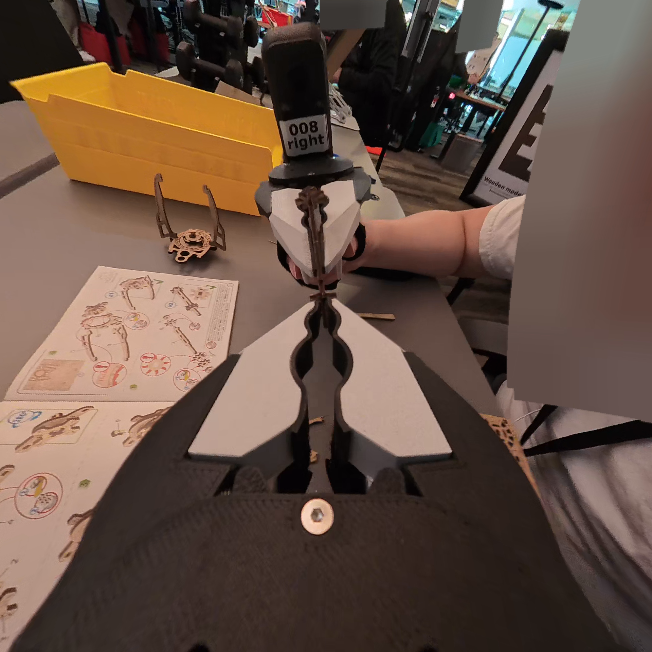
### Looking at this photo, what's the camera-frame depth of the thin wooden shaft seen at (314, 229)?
About 0.146 m from the camera.

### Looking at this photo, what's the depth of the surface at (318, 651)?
About 0.037 m from the camera.

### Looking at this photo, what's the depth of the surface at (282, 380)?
About 0.085 m from the camera.

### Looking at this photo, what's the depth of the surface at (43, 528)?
About 0.146 m from the camera.

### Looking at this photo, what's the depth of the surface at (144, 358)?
About 0.234 m from the camera.

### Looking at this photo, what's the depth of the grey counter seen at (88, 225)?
About 0.328 m from the camera.

